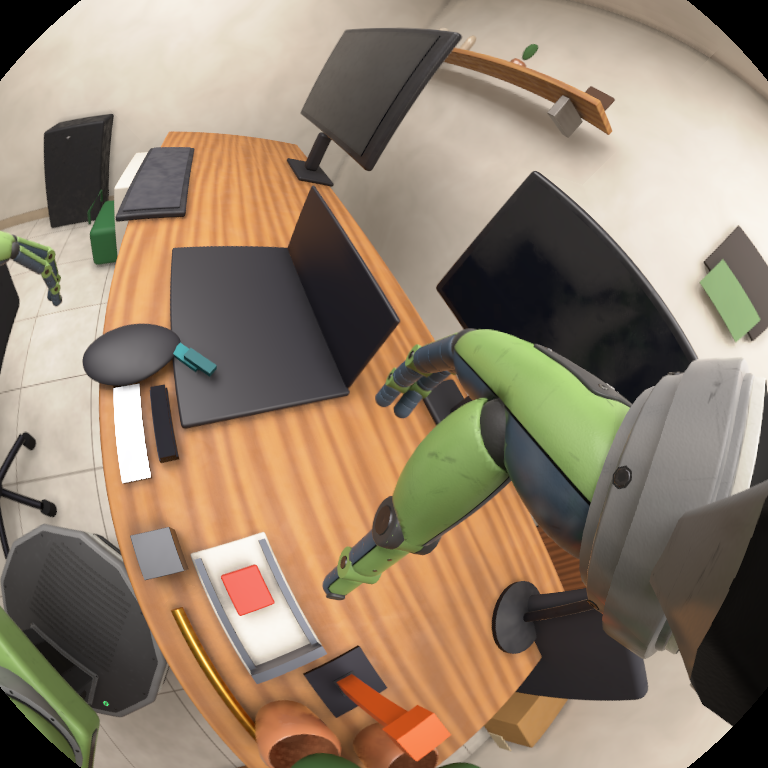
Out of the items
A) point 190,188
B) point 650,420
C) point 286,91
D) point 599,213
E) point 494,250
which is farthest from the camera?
point 286,91

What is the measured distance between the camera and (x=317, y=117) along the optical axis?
38.41 inches

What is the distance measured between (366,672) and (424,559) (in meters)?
0.232

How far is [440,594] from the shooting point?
43.7cm

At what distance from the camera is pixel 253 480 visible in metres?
0.407

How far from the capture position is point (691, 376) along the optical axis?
31 mm

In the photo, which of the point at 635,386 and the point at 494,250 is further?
the point at 494,250

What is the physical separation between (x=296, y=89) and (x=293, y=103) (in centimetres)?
12.4

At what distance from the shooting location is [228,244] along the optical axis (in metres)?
0.642

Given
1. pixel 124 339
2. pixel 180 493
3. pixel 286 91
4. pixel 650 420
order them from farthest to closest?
1. pixel 286 91
2. pixel 124 339
3. pixel 180 493
4. pixel 650 420

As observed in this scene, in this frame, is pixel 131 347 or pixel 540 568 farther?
pixel 540 568

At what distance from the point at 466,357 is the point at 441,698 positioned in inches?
24.26

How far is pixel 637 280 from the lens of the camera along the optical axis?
0.320 metres

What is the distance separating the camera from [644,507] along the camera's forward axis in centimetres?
2.8

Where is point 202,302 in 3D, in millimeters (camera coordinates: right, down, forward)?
(-367, -165, 503)

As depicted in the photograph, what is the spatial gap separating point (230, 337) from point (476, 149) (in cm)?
159.3

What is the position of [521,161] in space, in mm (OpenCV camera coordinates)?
(670, -1083, 1038)

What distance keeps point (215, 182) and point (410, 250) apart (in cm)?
123.9

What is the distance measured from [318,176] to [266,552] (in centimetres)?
142.5

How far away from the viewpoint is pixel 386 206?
181.7cm

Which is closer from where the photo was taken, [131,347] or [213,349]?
[131,347]

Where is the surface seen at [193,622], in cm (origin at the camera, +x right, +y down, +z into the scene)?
(-25.8, 32.3, 24.5)

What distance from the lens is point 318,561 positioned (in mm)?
386
